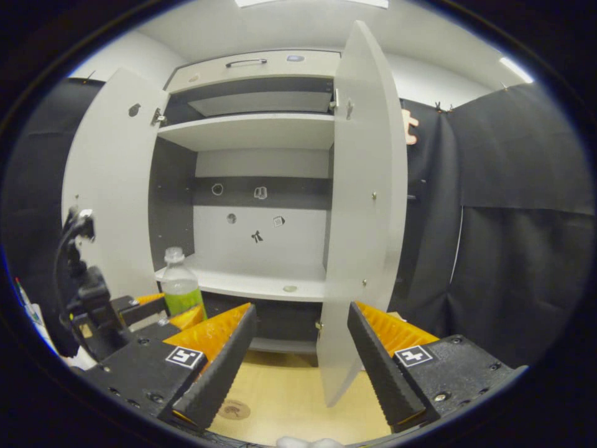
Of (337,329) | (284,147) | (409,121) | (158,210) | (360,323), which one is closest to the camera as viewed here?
(360,323)

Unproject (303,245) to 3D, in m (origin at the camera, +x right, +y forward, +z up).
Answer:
(0.018, 0.673, -0.083)

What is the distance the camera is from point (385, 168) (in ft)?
0.526

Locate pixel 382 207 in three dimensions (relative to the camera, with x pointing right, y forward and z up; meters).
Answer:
(0.076, 0.169, 0.017)

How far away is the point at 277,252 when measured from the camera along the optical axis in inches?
26.85

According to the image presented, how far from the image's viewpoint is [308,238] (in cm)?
66.8

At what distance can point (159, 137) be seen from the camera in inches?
15.68

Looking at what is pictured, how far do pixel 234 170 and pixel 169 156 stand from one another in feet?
0.786

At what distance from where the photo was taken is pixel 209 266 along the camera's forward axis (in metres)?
0.580

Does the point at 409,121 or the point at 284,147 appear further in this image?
the point at 409,121

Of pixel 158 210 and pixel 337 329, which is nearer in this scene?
pixel 337 329

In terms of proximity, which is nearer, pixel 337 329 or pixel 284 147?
pixel 337 329

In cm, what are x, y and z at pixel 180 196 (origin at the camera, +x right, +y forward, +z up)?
(-39.3, 57.3, 10.4)

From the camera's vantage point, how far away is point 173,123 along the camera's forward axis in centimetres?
43.5

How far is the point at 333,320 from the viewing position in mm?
331

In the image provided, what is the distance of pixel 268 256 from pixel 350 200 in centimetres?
47.4

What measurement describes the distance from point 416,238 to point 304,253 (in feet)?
2.162

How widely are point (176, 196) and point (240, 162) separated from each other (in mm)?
256

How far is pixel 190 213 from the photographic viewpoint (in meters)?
0.657

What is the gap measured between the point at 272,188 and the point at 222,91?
0.402 m

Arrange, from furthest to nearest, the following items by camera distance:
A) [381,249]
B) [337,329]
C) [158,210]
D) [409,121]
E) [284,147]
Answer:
[409,121]
[284,147]
[158,210]
[337,329]
[381,249]

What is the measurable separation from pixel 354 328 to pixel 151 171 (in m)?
0.570

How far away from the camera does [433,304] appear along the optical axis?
95.6 centimetres
